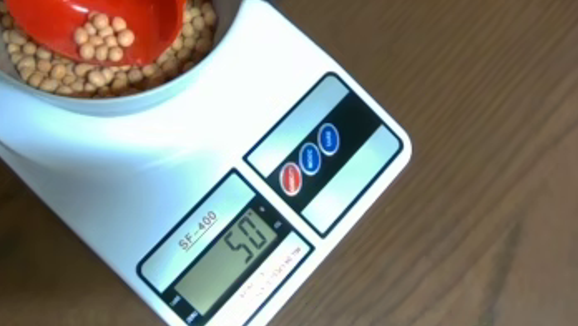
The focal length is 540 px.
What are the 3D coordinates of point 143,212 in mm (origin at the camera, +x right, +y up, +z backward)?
(-67, -22, -242)

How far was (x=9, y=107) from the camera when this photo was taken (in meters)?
0.215

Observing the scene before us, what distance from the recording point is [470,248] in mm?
296

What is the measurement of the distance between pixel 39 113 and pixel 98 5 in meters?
0.058

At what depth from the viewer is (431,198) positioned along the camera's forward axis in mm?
299

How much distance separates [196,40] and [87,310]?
0.137 meters

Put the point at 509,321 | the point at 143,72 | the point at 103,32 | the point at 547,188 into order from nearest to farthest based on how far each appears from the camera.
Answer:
the point at 103,32 < the point at 143,72 < the point at 509,321 < the point at 547,188

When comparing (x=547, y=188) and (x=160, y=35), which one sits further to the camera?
(x=547, y=188)

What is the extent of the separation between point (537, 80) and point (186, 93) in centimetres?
20.9

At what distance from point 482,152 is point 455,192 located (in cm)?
2.9

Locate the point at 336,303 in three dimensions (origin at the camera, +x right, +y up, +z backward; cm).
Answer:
(2.3, -7.0, -27.2)

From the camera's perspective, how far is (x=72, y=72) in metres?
0.224

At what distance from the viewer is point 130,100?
19.5cm

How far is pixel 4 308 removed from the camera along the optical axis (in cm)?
23.7

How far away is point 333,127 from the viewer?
0.280 m

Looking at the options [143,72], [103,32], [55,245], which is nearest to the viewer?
[103,32]

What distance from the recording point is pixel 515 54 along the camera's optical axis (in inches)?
13.33

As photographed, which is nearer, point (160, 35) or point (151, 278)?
point (160, 35)

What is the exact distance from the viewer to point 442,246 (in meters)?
0.293

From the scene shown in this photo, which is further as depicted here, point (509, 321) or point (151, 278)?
point (509, 321)

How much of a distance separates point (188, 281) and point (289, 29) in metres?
0.140

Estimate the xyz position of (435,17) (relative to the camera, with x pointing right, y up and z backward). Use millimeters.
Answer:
(85, 85, -335)

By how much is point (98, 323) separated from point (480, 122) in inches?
9.15
